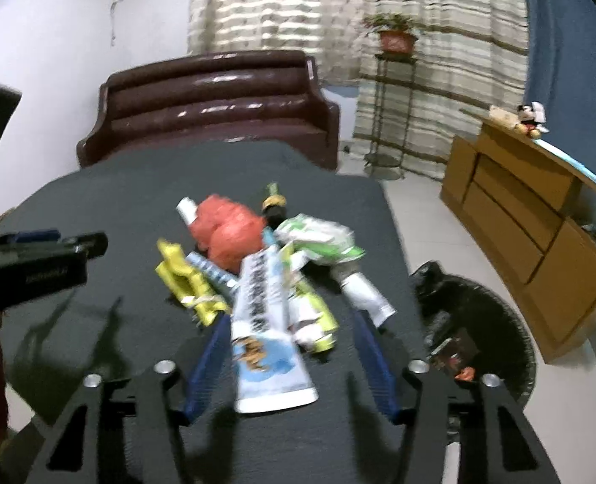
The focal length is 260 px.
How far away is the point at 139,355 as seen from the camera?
13.4cm

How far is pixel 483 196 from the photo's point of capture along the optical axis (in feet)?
3.59

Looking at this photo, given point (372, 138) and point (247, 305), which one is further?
point (372, 138)

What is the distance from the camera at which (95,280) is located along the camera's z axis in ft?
0.60

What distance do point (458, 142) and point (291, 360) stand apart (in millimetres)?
1617

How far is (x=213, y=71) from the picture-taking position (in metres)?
1.67

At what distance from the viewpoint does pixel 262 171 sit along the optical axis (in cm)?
37.9

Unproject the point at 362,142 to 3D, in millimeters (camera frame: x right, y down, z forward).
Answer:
(535, -833, 2036)

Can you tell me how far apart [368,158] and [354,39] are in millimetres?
1064

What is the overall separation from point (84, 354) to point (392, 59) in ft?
6.25

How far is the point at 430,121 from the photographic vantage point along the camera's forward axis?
1613 mm

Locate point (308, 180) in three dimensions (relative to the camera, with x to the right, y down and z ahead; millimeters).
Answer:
(14, -84, 354)

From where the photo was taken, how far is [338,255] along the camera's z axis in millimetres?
185

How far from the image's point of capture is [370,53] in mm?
1620

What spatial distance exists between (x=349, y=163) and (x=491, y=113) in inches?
47.39

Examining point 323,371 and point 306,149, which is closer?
point 323,371

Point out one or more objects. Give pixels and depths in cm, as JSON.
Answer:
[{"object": "black bin", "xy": [484, 317], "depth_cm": 31.1}, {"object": "yellow wrapper", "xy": [186, 278], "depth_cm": 17.3}, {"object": "dark green bottle", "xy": [275, 202], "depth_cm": 26.1}, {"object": "white-and-blue tube", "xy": [269, 330], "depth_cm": 14.0}, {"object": "red plastic bag", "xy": [225, 229], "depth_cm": 19.2}, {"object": "smaller yellow-green tube", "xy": [315, 321], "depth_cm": 14.9}]

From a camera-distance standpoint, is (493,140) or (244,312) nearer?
(244,312)
